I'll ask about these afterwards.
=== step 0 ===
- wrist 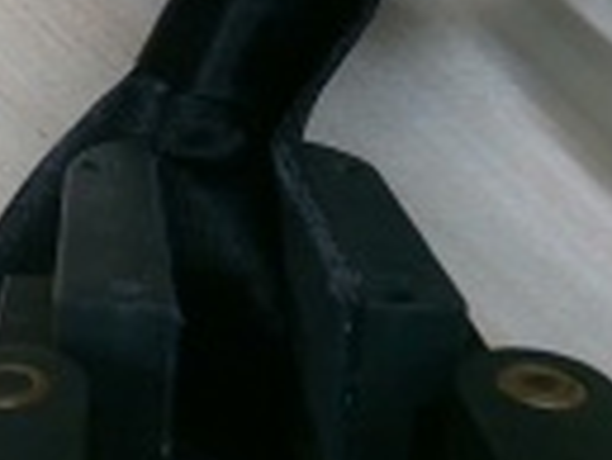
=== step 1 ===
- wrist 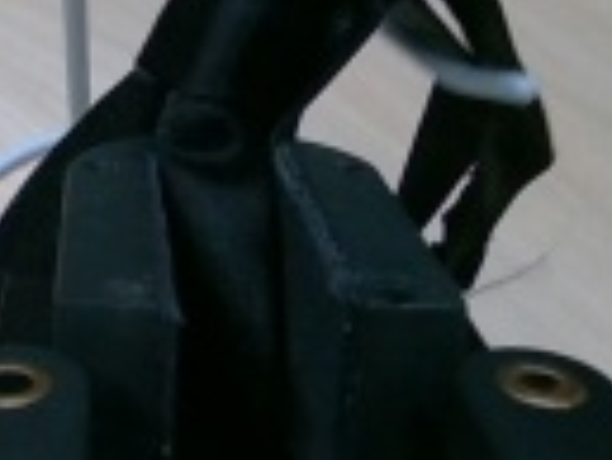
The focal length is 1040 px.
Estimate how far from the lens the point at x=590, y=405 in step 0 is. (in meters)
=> 0.074
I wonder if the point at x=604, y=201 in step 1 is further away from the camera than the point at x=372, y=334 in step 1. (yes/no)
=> yes
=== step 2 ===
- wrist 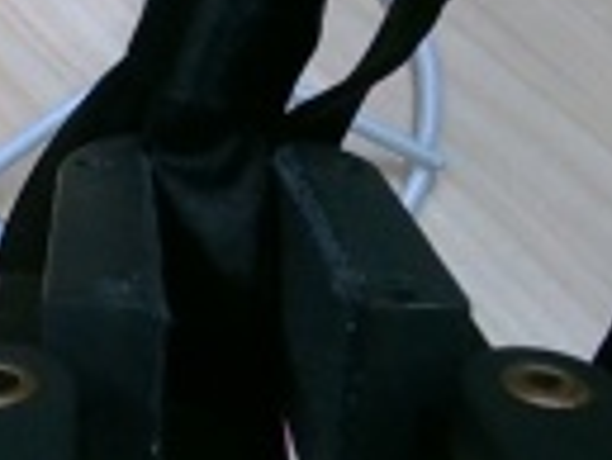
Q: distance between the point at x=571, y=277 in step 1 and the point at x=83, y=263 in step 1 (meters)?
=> 0.315
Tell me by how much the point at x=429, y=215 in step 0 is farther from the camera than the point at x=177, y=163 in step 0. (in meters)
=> 0.052
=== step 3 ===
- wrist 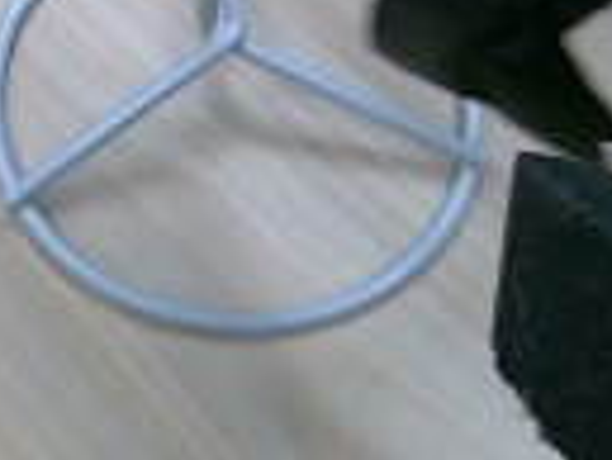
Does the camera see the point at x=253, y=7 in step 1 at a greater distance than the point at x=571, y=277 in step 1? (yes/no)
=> no
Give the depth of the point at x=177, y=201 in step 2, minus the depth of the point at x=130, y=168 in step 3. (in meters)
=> -0.177
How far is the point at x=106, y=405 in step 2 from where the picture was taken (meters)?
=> 0.074
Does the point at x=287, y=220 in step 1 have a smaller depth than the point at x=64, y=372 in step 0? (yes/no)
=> no
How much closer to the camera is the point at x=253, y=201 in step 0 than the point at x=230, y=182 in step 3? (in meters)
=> 0.178
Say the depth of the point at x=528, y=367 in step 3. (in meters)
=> 0.104
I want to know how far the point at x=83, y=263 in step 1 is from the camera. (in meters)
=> 0.078
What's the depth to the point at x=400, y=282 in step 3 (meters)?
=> 0.267
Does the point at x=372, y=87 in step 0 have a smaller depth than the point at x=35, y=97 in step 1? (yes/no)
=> yes
